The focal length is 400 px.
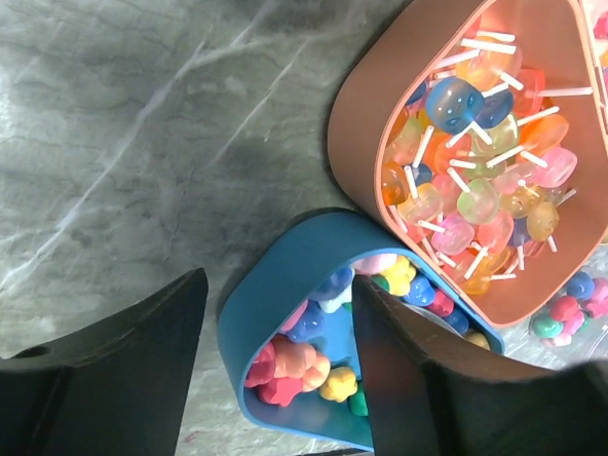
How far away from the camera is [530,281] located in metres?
0.256

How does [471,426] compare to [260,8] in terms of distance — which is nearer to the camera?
[471,426]

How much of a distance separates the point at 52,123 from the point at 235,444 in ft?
0.696

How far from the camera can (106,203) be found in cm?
14.4

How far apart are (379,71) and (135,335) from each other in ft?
0.379

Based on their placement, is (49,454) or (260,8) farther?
(260,8)

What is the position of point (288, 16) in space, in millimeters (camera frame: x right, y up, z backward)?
(-6, 75, -142)

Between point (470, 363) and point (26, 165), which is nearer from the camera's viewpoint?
point (470, 363)

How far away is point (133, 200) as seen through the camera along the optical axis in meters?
0.148

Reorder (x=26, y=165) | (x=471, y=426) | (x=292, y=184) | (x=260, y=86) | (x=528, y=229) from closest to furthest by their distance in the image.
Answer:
(x=471, y=426) < (x=26, y=165) < (x=260, y=86) < (x=292, y=184) < (x=528, y=229)

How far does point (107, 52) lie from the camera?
0.123m

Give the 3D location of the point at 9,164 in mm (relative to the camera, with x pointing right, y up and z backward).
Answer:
(-94, 20, -124)

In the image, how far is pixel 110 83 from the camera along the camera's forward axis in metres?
0.127

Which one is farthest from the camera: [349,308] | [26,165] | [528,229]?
[528,229]

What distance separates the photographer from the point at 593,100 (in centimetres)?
17.4

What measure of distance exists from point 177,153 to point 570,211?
23.2cm

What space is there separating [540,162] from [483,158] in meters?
0.031

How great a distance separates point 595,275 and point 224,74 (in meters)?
0.391

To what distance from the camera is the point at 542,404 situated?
42mm

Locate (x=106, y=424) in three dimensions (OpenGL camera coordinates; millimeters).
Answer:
(-36, -35, -70)

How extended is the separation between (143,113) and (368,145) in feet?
0.255

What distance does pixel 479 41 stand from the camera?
155 mm

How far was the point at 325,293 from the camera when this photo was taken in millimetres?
165
